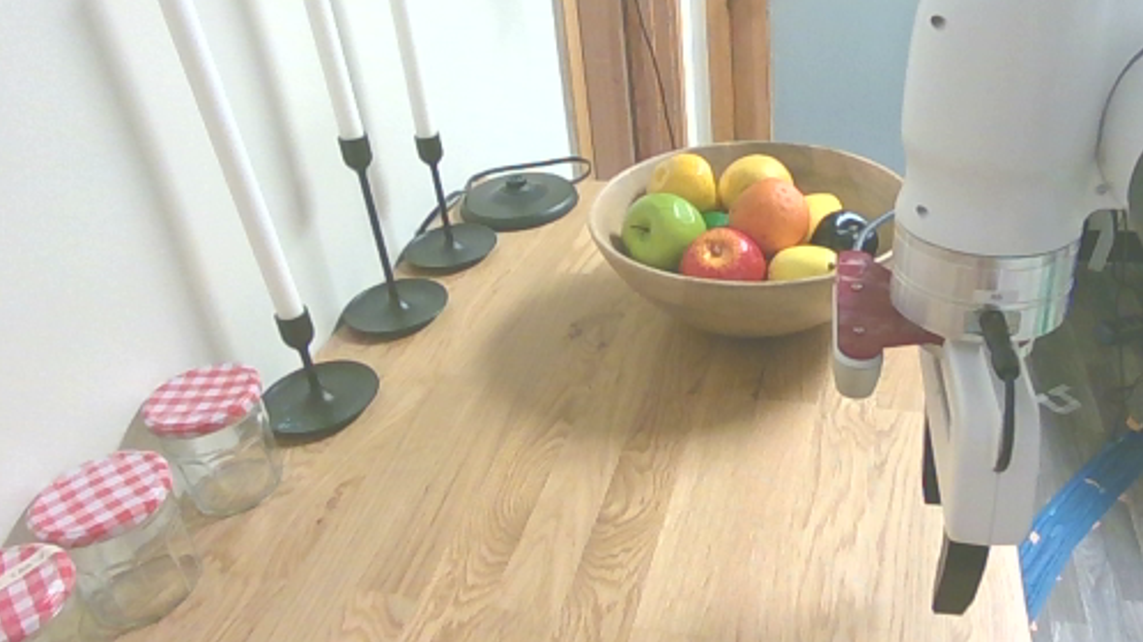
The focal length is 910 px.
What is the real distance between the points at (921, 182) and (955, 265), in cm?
4.1
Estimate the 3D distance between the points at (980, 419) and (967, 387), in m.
0.02
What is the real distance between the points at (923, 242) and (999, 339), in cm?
5.6
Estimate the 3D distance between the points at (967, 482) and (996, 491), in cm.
1.3
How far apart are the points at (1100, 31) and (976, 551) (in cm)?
26.3
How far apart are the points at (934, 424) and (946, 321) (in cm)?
7.2
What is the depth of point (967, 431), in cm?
39.4
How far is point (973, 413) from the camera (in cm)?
39.4
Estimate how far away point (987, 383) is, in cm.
40.4
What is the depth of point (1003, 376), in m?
0.38
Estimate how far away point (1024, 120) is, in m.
0.38
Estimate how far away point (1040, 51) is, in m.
0.36
